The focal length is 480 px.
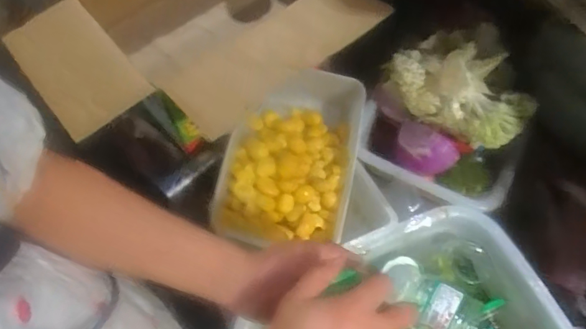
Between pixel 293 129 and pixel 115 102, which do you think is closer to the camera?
pixel 115 102

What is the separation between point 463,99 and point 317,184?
0.739 feet

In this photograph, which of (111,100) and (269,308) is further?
(111,100)

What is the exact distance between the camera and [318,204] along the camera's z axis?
656 mm

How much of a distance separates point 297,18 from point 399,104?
0.21 meters

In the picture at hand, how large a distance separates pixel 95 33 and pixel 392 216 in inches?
19.02

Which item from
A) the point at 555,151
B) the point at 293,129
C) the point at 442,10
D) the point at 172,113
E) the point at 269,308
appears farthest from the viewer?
the point at 442,10

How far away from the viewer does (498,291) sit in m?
0.64

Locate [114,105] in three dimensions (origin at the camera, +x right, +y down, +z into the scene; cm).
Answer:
(-23.0, -7.7, 62.0)

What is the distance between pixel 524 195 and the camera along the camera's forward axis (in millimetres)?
742

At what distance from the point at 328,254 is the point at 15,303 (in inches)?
10.09

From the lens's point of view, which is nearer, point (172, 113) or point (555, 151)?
point (172, 113)

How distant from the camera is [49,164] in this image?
1.532 ft

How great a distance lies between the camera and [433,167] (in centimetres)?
69.7

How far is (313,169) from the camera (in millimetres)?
672

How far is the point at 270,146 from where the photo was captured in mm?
681

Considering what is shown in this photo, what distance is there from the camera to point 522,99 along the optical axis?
0.62 metres

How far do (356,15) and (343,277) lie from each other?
366 millimetres

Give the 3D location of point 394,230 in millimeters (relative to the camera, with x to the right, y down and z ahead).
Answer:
(136, 89, 642)

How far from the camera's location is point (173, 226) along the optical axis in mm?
476

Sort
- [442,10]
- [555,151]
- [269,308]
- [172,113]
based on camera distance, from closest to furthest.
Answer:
[269,308]
[172,113]
[555,151]
[442,10]

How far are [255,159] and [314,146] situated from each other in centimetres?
8.9

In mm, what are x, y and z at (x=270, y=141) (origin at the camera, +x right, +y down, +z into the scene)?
(-32, -32, 686)
